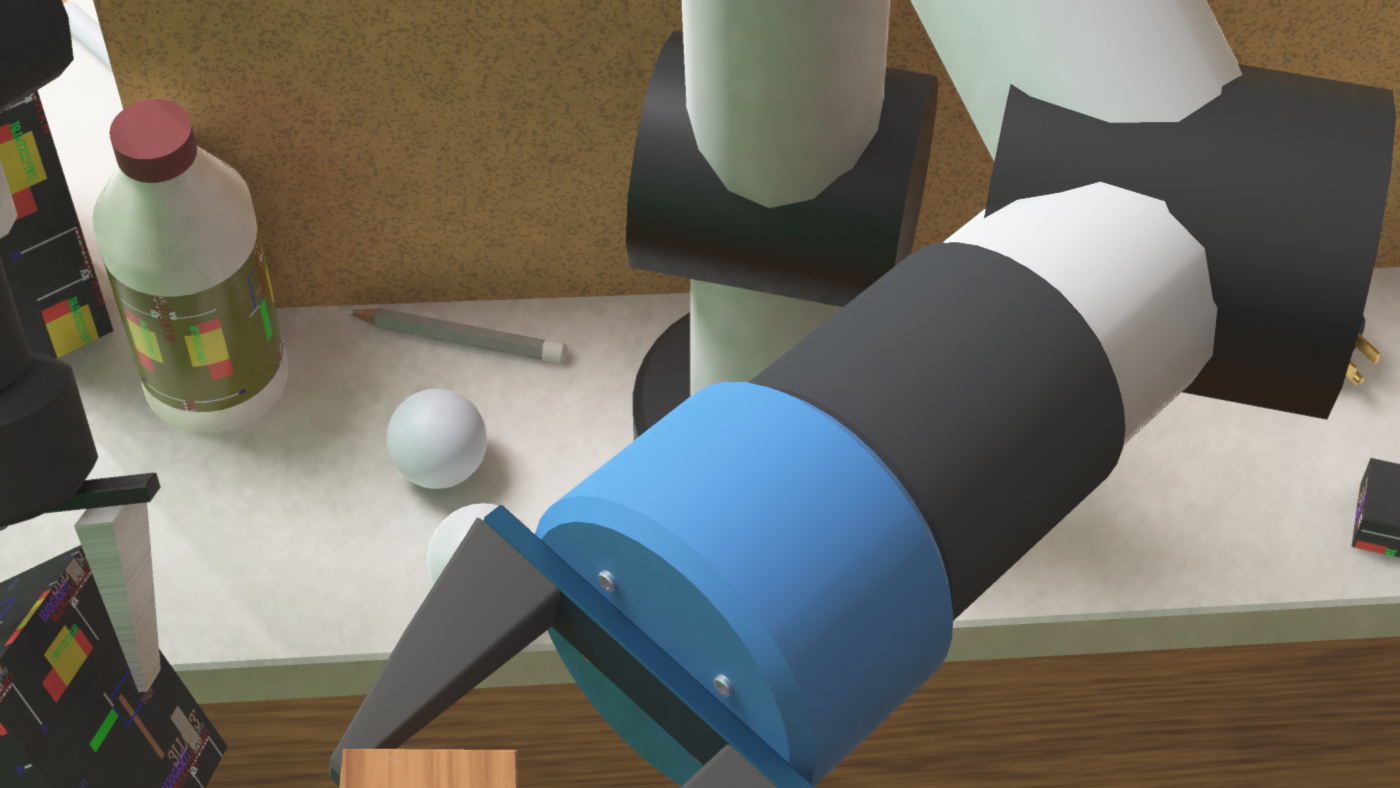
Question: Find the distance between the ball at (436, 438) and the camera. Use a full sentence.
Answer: Relative to the camera, the ball at (436, 438) sits at a depth of 0.943 m.

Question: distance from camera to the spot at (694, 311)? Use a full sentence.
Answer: In camera coordinates, the spot at (694, 311) has a depth of 0.903 m.

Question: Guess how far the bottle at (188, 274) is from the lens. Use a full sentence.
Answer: The distance between the lens and the bottle at (188, 274) is 0.908 m.

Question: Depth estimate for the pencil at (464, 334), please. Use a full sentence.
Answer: From where the picture was taken, the pencil at (464, 334) is about 1.009 m away.

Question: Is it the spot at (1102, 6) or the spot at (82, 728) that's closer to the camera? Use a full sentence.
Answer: When the spot at (1102, 6) and the spot at (82, 728) are compared by distance to the camera, the closer is the spot at (1102, 6).

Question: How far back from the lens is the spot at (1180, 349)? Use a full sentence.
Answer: The depth of the spot at (1180, 349) is 0.580 m.

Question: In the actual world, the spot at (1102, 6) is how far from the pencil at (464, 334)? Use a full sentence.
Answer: Between the spot at (1102, 6) and the pencil at (464, 334), the distance is 0.473 m.

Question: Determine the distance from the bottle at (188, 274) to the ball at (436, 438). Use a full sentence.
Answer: From the bottle at (188, 274) to the ball at (436, 438) it is 0.114 m.

